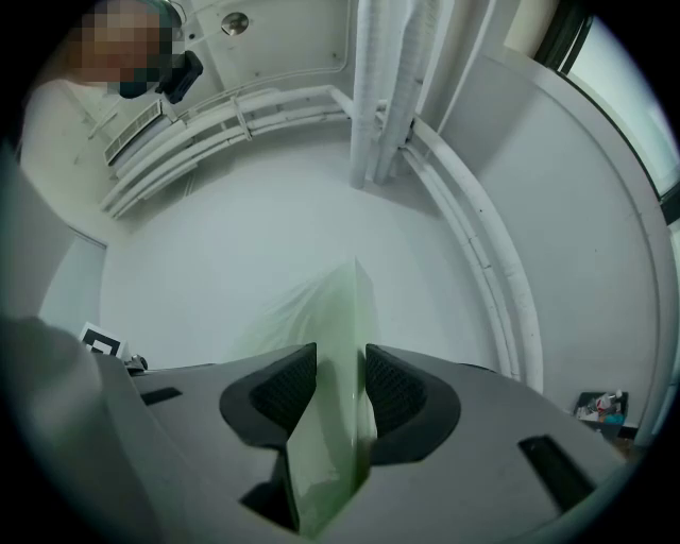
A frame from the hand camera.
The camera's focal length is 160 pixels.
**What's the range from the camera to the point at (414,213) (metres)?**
Estimated at 1.093 metres.

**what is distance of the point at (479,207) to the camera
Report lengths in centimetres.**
Roughly 53.3 centimetres.

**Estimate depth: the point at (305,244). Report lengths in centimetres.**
Its depth is about 100.5 centimetres.

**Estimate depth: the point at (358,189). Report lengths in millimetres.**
1147 millimetres, roughly.

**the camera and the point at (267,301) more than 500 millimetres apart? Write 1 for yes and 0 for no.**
1

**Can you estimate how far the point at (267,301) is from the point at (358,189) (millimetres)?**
Somewhere around 1013 millimetres.

